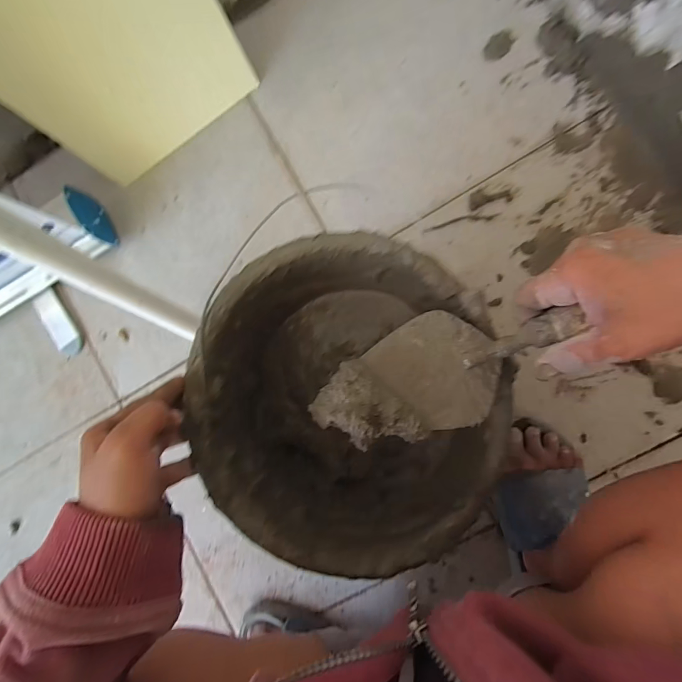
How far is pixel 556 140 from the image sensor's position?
0.493m

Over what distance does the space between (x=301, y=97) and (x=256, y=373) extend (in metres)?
0.407

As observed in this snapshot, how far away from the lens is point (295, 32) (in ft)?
1.765

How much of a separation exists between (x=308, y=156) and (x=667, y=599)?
1.861ft

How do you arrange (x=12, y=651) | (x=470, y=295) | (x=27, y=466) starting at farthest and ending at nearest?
(x=27, y=466) → (x=470, y=295) → (x=12, y=651)

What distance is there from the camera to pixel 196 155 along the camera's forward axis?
0.555m

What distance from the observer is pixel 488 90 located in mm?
505

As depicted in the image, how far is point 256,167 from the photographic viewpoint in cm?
54.7

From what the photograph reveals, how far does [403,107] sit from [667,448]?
55.3 cm

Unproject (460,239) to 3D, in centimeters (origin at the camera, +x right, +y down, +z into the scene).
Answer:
(16.3, -13.9, 51.2)

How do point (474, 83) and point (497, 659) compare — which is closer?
point (497, 659)

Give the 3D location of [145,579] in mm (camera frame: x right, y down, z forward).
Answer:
(-114, 139, 219)

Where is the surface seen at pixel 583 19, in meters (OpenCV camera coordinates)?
(0.294, -0.390, 0.456)

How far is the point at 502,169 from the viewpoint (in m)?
0.503

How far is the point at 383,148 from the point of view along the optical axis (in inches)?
20.58

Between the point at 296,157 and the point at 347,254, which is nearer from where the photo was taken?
the point at 347,254

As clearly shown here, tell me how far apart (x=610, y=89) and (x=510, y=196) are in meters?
0.183

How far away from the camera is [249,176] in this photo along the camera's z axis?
55.0cm

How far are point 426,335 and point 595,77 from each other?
1.567ft

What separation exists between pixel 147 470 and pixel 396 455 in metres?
0.252

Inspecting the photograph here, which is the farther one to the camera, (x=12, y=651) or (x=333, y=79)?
(x=333, y=79)

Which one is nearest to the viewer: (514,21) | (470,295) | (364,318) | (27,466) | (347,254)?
(470,295)

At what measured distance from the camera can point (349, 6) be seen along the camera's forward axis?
521mm
